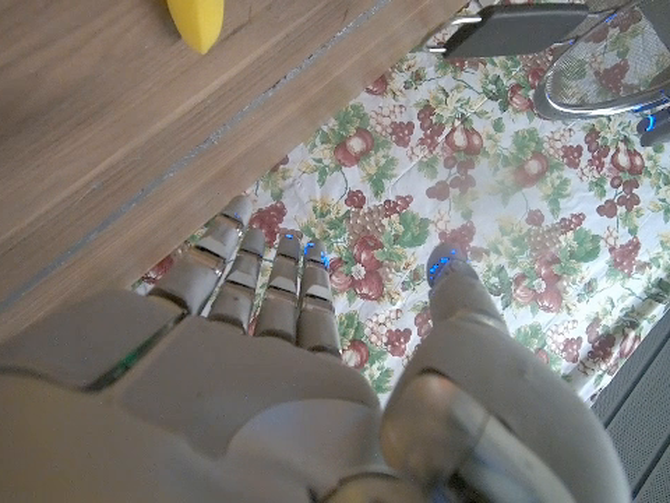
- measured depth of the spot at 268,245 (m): 0.628
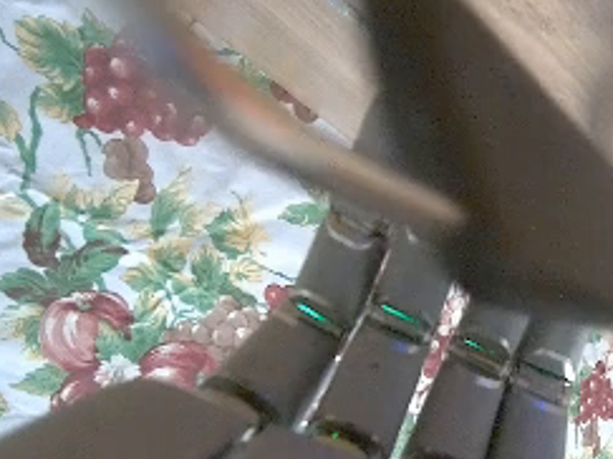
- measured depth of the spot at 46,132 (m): 0.535
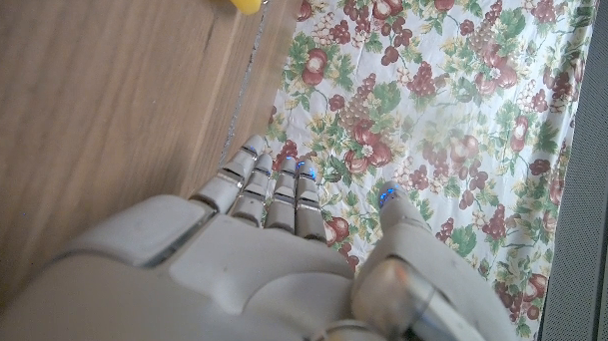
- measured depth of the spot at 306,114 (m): 0.585
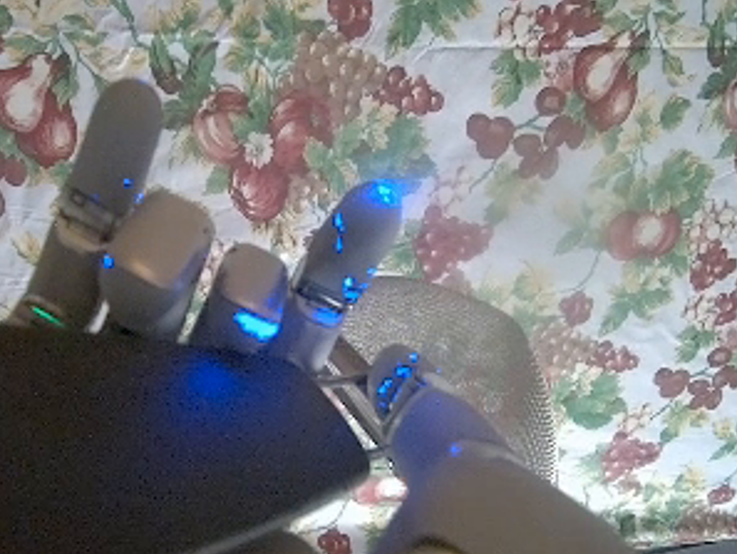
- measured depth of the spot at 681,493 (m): 0.908
